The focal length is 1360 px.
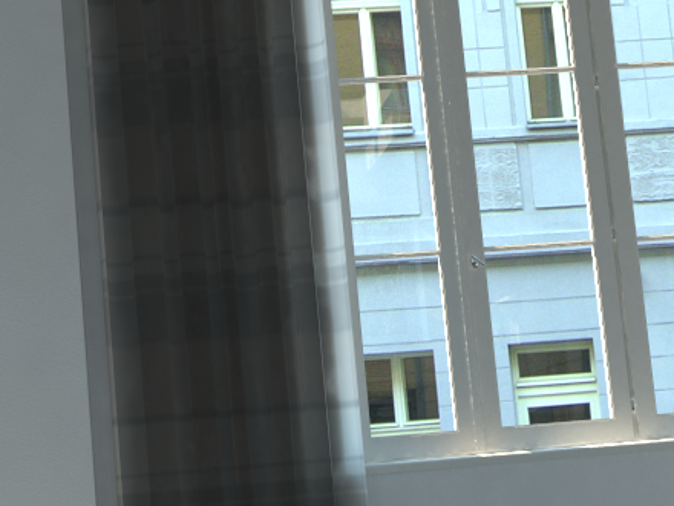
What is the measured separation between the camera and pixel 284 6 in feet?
14.4

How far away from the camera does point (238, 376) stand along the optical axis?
418cm

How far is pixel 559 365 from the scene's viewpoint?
458cm

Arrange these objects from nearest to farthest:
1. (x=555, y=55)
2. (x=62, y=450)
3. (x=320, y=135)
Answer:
(x=62, y=450) < (x=320, y=135) < (x=555, y=55)

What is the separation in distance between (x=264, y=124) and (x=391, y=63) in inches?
23.1

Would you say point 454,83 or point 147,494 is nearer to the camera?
point 147,494

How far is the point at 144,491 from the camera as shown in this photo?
4.19 m

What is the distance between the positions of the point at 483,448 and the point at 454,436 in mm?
103

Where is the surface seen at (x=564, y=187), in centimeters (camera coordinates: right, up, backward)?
(77, 22, -469)

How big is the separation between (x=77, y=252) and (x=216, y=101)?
2.13ft

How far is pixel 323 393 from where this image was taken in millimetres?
4219

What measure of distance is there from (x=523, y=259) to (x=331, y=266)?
684 millimetres

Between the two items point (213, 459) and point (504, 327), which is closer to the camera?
point (213, 459)

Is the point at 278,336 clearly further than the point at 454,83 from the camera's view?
No

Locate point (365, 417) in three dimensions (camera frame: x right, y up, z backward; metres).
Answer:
(0.09, -0.54, -4.45)

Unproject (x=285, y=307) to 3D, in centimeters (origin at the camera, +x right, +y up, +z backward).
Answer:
(-17, -18, -436)

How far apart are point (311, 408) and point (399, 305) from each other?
0.54 meters

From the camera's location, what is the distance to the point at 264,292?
13.9ft

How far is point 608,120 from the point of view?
4748mm

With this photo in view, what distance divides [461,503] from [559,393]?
525mm

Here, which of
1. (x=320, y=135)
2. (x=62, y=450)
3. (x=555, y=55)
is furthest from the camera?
(x=555, y=55)

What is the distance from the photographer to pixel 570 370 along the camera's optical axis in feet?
15.1

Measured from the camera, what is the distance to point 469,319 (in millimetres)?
4547
